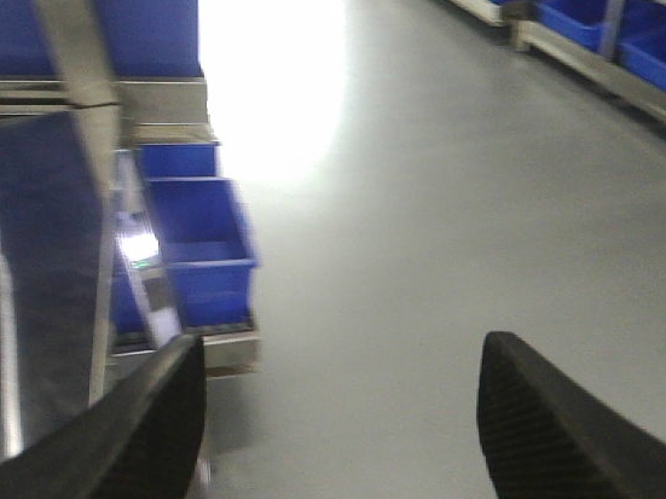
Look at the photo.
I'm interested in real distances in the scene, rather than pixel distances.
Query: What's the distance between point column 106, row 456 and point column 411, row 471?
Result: 1.26 metres
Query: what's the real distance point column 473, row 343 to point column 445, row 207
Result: 0.64 metres
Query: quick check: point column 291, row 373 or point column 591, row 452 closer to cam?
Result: point column 591, row 452
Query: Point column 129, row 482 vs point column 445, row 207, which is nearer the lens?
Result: point column 129, row 482
